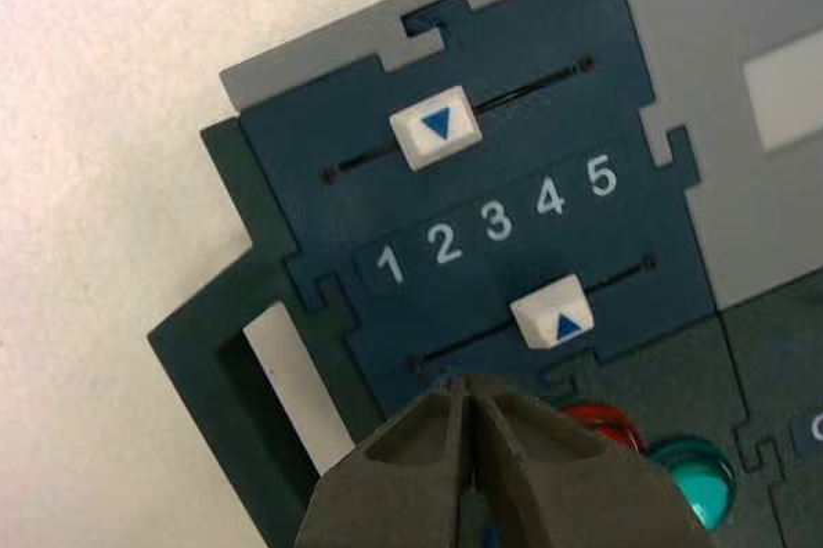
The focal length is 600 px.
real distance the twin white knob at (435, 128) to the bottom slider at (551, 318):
5.6cm
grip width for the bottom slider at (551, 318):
1.8cm
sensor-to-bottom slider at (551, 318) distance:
15.2cm
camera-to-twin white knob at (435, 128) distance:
13.6cm
